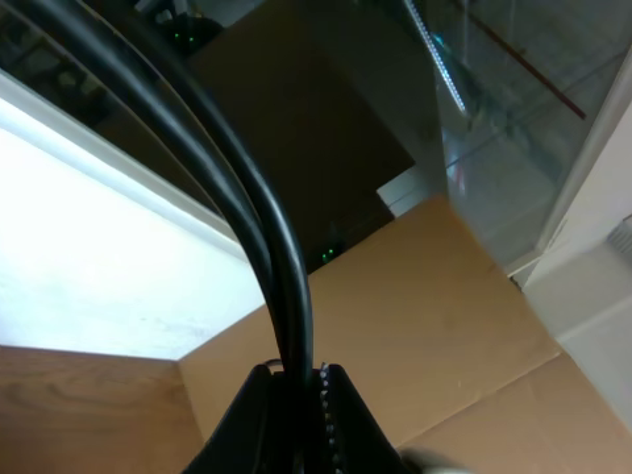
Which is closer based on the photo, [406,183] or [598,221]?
[406,183]

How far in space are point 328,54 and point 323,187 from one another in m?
0.41

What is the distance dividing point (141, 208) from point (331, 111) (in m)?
0.70

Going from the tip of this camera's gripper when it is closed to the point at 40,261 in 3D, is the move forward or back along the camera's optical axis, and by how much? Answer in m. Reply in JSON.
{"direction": "forward", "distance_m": 0.453}

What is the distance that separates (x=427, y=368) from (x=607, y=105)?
0.88m

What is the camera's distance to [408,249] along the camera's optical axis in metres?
0.94

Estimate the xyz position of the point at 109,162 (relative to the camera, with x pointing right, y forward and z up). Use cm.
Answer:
(-24.8, 50.3, 8.9)

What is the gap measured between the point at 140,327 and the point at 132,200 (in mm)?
379

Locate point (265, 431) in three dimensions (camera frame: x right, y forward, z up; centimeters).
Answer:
(-0.8, 6.8, -3.1)

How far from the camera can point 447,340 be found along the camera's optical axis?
0.87 metres

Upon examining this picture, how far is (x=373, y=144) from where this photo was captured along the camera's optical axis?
1066mm

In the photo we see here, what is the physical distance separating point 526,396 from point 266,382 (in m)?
0.87

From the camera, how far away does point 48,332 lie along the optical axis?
0.69 m

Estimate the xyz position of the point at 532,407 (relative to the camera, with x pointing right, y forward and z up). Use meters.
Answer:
(0.399, 0.800, -0.315)

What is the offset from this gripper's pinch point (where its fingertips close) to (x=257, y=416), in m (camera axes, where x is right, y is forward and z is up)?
(-0.005, -0.026, 0.004)

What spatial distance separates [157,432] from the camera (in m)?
0.86

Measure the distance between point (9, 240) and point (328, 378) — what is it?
21.74 inches

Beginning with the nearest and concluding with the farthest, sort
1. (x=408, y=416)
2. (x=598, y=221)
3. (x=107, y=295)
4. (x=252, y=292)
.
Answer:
(x=107, y=295) → (x=408, y=416) → (x=252, y=292) → (x=598, y=221)

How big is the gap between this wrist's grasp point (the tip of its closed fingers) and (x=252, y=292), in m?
0.88

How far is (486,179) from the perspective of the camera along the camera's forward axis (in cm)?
350.0

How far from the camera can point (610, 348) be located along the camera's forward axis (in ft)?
10.38

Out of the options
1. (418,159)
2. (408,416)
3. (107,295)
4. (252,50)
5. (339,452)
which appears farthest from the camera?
(252,50)

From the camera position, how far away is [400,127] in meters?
1.06

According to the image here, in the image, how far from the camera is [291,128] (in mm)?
1165

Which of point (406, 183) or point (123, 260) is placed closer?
point (123, 260)

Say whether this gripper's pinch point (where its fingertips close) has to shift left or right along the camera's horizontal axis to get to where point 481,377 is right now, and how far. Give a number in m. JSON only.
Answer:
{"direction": "right", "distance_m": 0.323}

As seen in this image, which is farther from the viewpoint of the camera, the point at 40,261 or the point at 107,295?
the point at 107,295
